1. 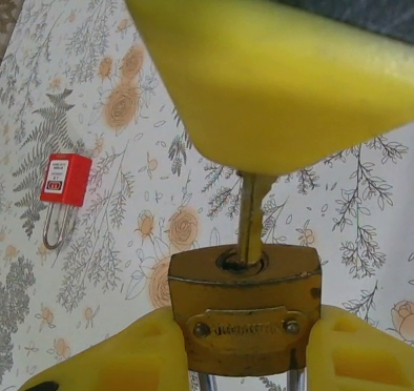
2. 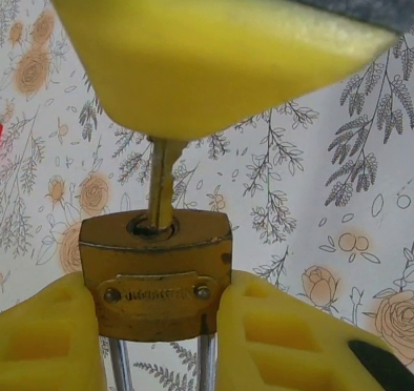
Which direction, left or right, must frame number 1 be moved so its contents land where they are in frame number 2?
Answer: left
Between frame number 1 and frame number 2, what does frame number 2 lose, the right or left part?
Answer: left
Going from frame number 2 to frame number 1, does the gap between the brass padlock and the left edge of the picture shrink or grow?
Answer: grow
